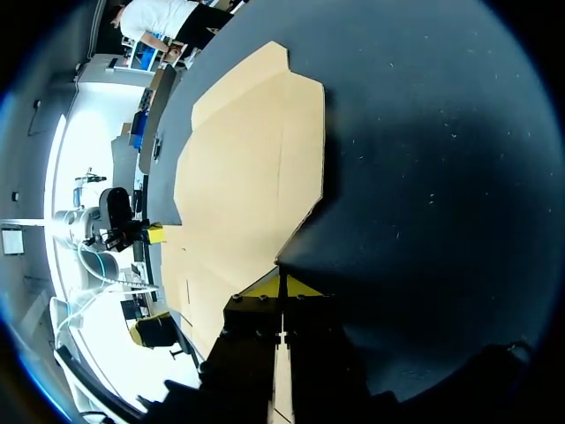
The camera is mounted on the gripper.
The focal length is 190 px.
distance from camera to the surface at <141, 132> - 146.5 cm
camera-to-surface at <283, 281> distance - 10.8 cm
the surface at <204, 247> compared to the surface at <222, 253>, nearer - The surface at <222, 253>
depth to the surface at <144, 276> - 117.7 cm
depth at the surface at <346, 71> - 8.0 cm
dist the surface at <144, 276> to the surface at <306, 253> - 169.3 cm
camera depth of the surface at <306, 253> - 10.1 cm
